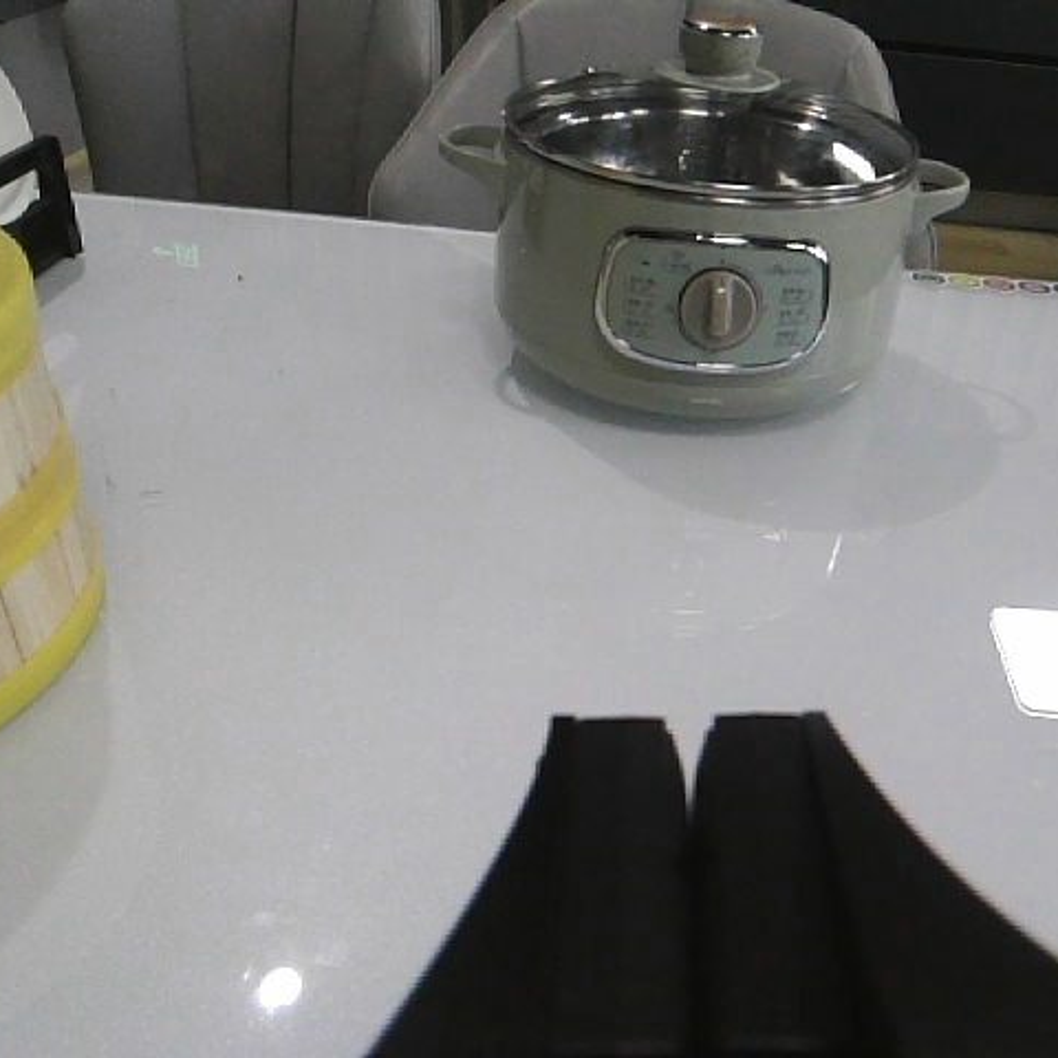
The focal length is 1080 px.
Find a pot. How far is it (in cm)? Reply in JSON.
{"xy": [708, 232], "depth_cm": 53.7}
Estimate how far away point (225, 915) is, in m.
0.336
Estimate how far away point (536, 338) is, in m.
0.610
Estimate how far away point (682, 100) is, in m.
0.602
